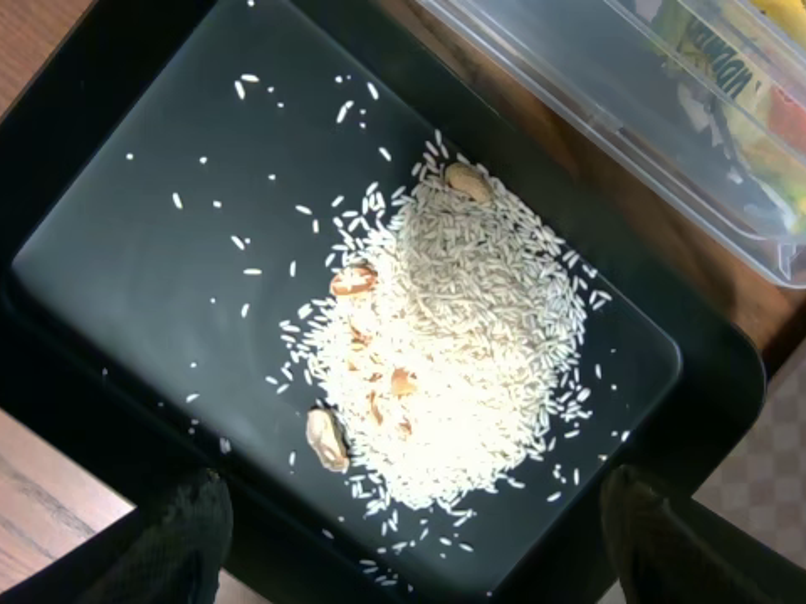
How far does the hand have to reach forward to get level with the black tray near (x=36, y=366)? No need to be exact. 11 cm
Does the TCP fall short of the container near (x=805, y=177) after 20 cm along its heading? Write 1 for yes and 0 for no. 0
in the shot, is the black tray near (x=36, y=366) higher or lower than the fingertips higher
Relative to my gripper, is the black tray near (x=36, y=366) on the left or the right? left
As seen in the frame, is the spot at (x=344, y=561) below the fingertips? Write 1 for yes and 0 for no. 1
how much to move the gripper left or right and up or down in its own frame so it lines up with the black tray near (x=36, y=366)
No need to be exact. left 15 cm, down 4 cm
